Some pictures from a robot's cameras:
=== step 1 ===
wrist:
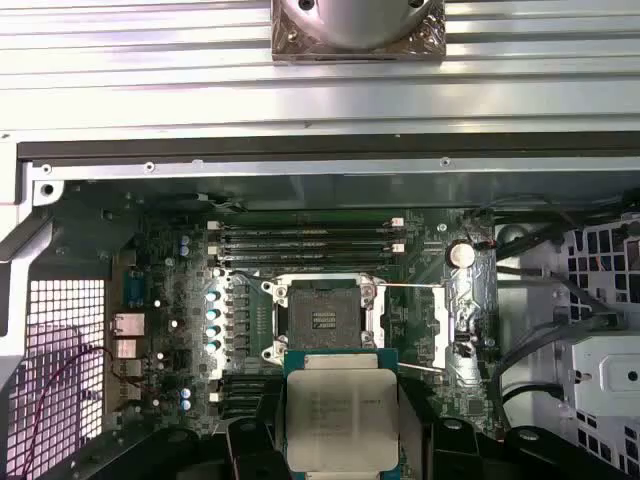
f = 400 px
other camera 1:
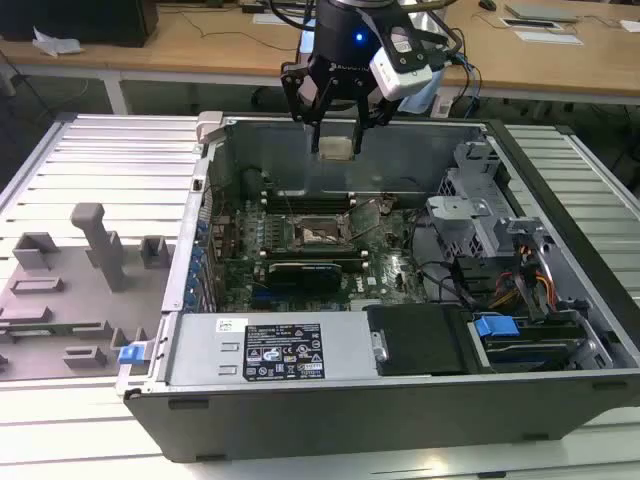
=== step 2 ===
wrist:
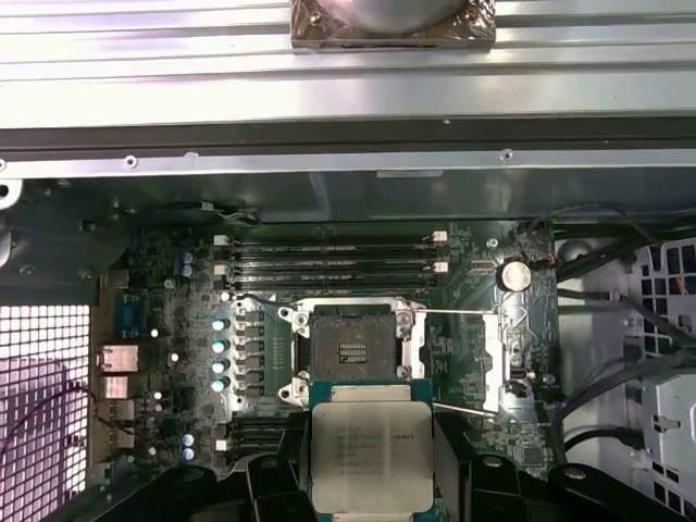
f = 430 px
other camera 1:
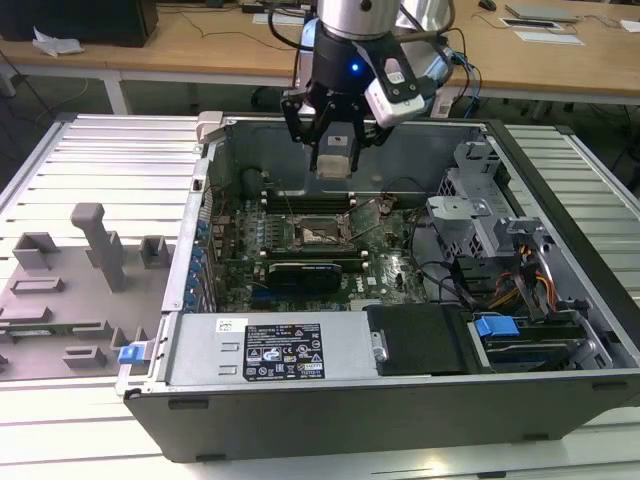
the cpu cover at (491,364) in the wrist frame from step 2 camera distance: 0.30 m
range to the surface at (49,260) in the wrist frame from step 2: 0.20 m
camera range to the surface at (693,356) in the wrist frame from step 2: 0.23 m
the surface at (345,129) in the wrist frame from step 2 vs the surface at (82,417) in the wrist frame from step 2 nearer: the surface at (345,129) in the wrist frame from step 2
